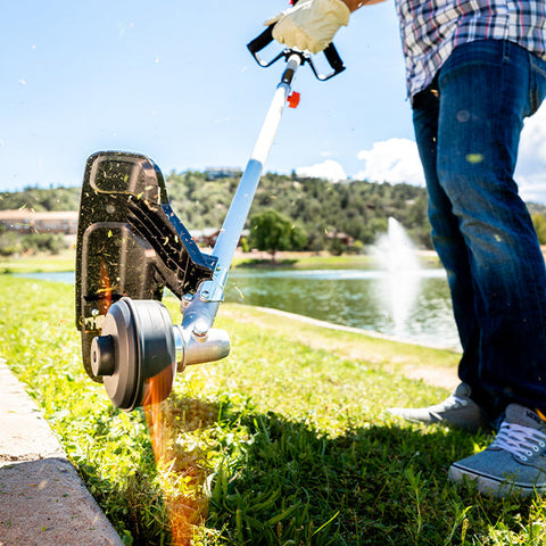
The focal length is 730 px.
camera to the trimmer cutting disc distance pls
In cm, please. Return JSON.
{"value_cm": 78}
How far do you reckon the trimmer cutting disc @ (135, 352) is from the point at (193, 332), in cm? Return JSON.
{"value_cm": 8}
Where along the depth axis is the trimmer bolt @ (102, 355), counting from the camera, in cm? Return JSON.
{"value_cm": 79}
